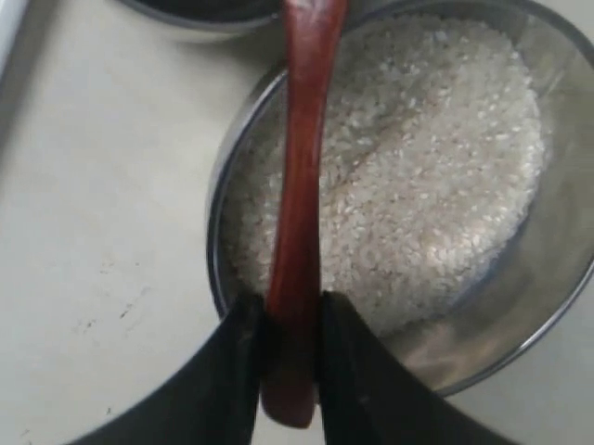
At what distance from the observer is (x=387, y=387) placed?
0.075 metres

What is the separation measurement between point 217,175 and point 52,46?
8.4cm

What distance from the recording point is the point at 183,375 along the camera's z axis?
0.257ft

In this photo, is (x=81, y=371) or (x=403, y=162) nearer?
(x=403, y=162)

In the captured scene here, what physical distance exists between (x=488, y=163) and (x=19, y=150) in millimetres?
169

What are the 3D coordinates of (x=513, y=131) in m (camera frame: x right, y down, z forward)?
(0.077, -0.026, 0.164)

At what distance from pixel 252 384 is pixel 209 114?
0.114 metres

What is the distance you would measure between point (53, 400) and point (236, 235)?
131 mm

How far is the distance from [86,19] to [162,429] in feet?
0.460

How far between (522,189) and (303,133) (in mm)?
115

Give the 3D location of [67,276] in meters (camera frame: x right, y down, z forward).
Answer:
(-0.092, 0.030, 0.186)

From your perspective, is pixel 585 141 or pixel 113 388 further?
pixel 113 388

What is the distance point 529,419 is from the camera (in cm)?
29.6

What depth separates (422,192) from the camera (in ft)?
0.558

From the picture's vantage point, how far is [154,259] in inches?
7.56

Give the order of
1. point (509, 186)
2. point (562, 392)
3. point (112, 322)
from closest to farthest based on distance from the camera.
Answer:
point (509, 186) → point (112, 322) → point (562, 392)

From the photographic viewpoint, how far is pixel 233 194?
0.137m

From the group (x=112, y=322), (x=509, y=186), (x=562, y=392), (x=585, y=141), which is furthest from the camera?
(x=562, y=392)

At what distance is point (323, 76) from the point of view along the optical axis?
0.310 ft

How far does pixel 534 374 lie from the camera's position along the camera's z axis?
280 mm

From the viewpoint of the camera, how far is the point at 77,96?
162 mm

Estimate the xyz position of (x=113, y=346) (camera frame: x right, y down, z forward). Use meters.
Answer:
(-0.080, 0.063, 0.202)

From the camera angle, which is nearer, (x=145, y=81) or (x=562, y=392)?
(x=145, y=81)
